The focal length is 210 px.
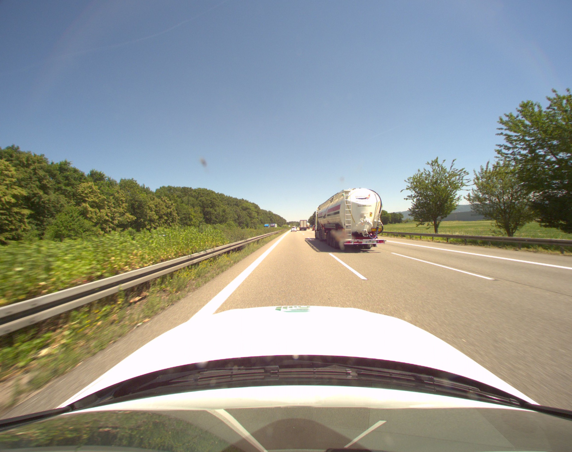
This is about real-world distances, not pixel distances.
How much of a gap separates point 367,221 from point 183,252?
8.66 meters

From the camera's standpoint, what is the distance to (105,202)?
4269cm

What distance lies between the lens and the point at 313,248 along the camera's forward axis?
15.0 m

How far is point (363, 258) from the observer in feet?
32.9

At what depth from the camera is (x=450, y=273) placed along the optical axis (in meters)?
6.69

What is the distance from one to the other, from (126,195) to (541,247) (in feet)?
211

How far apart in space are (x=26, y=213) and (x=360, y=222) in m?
43.0

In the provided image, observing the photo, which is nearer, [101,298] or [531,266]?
[101,298]

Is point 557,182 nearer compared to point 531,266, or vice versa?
point 531,266

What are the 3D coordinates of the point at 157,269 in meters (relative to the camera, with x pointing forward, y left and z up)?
(5.00, 3.09, -1.04)

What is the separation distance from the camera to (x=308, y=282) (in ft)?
19.1

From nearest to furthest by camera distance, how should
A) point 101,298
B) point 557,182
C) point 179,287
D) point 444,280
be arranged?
point 101,298, point 179,287, point 444,280, point 557,182

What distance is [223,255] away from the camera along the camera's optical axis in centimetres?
900

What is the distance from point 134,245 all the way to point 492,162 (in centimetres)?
2788

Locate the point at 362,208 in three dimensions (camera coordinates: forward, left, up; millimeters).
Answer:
(11135, -3752, 810)

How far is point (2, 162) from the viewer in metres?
28.4

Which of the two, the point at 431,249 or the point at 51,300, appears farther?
the point at 431,249

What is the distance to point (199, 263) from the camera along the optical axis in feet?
23.9

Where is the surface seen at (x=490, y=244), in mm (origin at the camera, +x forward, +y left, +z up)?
(16055, -15019, -1449)

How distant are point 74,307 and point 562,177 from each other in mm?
24318

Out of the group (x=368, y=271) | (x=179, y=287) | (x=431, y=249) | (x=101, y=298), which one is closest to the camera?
(x=101, y=298)

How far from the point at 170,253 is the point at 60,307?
2739 millimetres

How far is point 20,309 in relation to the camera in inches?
94.3
